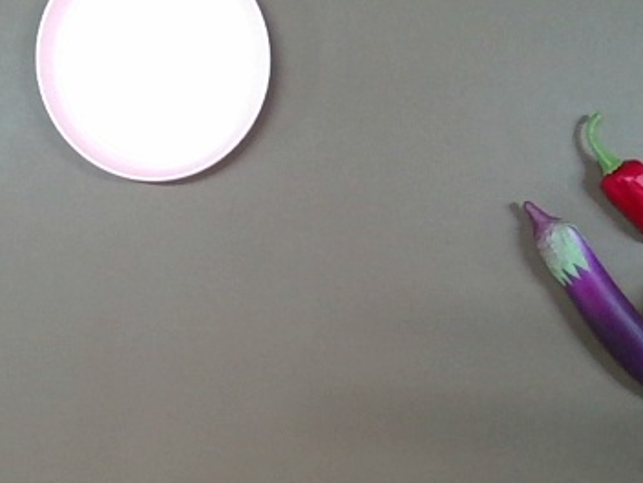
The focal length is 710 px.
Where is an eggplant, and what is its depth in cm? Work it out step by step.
Pixel: (616, 321)
Endpoints: (592, 328), (626, 298)
Span in the image = sqrt((626 - 592)**2 + (328 - 298)**2) = 45 px
Actual span ~ 3.8 cm
Distance = focal length * actual span / span in the image = 710 * 3.8 / 45 = 60.0 cm
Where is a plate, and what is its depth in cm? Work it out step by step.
Pixel: (152, 55)
Endpoints: (35, 58), (269, 58)
Span in the image = 269 - 35 = 234 px
Actual span ~ 19.7 cm
Distance = focal length * actual span / span in the image = 710 * 19.7 / 234 = 59.8 cm
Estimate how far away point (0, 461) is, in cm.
68.5
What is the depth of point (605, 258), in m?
0.636
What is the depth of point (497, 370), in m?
0.655
